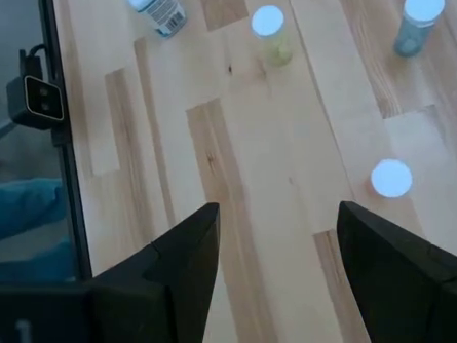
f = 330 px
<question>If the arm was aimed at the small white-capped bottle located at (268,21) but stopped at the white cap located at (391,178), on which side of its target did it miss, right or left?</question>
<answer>right</answer>
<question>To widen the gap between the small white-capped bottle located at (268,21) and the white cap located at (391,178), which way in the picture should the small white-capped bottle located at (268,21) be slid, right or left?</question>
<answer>left</answer>
